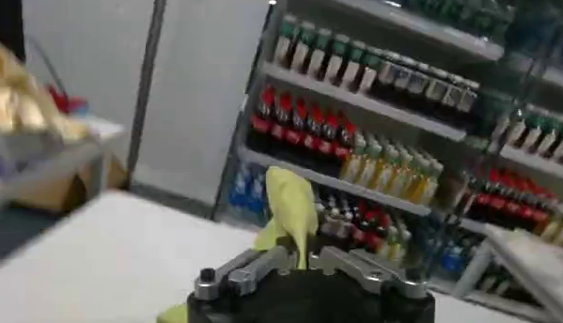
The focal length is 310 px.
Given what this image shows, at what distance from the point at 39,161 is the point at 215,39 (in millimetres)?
1324

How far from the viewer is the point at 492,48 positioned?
1.237 metres

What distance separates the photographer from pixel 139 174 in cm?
199.8

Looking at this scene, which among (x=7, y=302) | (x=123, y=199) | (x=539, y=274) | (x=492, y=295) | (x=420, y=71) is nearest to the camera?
(x=7, y=302)

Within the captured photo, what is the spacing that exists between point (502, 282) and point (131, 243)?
1661mm

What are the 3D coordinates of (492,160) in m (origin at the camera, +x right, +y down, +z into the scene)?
(0.813, -0.005, 1.188)

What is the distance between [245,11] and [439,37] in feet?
3.279

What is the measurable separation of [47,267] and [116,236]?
10.6cm

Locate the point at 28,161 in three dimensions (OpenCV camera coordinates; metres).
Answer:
(-0.482, -0.001, 0.587)

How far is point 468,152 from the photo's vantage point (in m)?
1.260

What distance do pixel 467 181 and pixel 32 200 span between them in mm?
1895

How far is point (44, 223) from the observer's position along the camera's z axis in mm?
1409

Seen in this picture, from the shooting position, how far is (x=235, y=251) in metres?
0.569

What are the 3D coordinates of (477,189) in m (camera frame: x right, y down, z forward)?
(0.788, 0.111, 1.234)

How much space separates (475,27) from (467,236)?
95.1 cm

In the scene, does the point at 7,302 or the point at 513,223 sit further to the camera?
the point at 513,223

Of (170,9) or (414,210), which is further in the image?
(170,9)

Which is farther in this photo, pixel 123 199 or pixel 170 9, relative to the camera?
pixel 170 9

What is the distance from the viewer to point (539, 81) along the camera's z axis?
111.7 cm

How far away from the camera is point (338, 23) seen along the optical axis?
1.483 metres

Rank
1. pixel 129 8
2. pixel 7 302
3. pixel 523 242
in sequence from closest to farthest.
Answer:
pixel 7 302 < pixel 523 242 < pixel 129 8

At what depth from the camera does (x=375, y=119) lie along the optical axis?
1.588 m

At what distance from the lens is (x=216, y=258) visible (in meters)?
0.535
